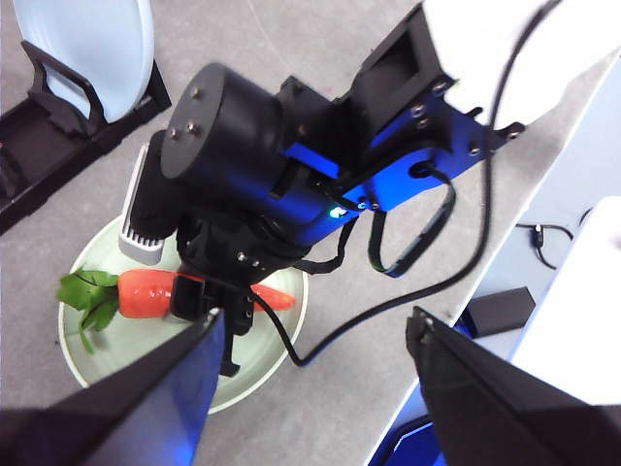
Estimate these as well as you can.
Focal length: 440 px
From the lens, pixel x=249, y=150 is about 18.6 centimetres away.
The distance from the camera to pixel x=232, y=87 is 18.0 centimetres.
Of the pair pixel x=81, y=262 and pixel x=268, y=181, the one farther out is pixel x=81, y=262.
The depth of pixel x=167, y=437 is 9.3 centimetres.
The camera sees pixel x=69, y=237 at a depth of 41.5 centimetres.
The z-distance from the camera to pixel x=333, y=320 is 37.8 centimetres.
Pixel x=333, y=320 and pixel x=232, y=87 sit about 24.4 centimetres from each other.
